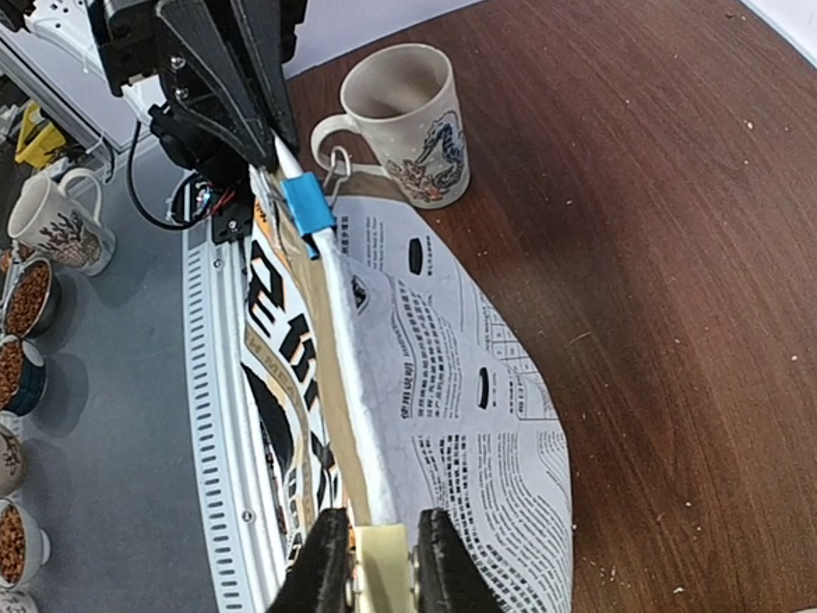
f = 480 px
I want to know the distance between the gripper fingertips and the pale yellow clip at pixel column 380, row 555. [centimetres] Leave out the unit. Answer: 0.6
